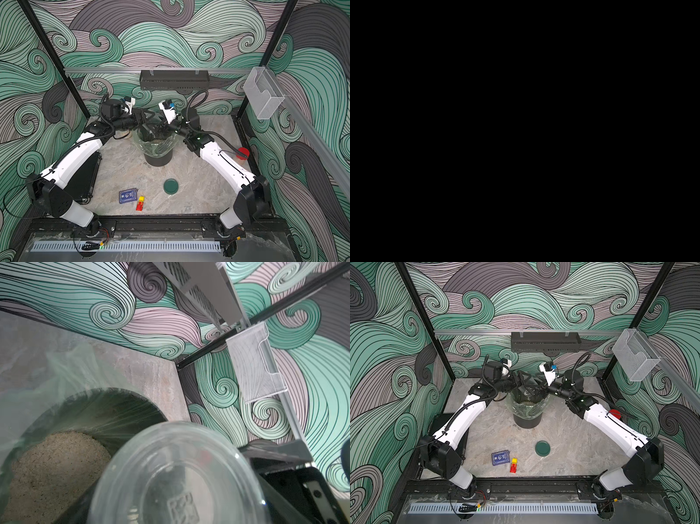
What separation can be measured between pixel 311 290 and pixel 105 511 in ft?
2.632

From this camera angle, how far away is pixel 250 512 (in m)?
0.073

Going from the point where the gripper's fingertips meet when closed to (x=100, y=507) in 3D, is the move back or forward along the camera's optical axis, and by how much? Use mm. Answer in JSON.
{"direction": "back", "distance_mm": 24}

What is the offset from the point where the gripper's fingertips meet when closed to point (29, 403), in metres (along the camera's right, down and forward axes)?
(-0.122, -0.044, 0.029)

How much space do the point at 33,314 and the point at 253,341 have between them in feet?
2.259

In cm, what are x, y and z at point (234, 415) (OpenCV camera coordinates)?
(28.6, 10.4, 70.5)

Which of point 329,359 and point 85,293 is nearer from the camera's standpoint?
point 85,293

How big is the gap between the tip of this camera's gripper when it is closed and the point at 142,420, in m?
0.164

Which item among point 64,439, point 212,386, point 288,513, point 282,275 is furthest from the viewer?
point 212,386

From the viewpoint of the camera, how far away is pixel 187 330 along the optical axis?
2.010 ft

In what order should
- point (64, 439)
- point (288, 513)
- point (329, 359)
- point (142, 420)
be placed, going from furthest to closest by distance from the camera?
point (329, 359)
point (64, 439)
point (142, 420)
point (288, 513)

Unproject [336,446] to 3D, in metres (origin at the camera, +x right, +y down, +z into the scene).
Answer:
(0.568, 0.176, 0.503)

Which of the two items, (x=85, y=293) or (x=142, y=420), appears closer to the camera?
(x=142, y=420)

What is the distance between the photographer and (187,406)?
79.3cm

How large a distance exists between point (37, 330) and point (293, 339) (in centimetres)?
82.8

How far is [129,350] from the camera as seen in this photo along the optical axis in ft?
1.890

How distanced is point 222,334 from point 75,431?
2.233ft

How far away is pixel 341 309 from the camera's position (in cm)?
49.5

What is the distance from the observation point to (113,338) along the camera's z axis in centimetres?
53.0

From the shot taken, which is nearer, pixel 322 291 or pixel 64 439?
pixel 64 439

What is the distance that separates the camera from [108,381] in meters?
0.181

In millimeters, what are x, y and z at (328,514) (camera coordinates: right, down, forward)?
(137, 101, 127)

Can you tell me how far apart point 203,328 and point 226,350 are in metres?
0.171

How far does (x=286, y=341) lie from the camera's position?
1.917 ft

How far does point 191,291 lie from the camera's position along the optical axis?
249mm

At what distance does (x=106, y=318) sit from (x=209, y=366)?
0.508 metres

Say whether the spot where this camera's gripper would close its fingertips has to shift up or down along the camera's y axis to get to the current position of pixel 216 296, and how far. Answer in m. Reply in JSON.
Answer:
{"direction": "up", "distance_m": 0.218}
